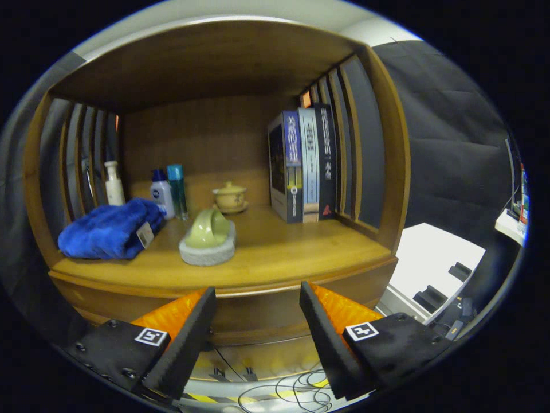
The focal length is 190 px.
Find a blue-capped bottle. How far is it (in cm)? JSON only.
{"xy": [162, 193], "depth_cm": 41.0}
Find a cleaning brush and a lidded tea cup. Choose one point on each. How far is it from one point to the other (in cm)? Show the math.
Cleaning brush: pixel (210, 228), depth ≈ 24.1 cm
Lidded tea cup: pixel (230, 198), depth ≈ 42.8 cm
Gap across the image ≈ 6.2 cm
Depth gap = 42.8 − 24.1 = 18.7 cm
Distance = √(gap across the image² + depth gap²) = √(6.2² + 18.7²) = 19.7 cm
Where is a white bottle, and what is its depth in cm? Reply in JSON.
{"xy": [113, 183], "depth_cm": 35.9}
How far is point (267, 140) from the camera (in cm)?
48.9
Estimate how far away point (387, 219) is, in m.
0.212
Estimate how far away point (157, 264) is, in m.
0.222
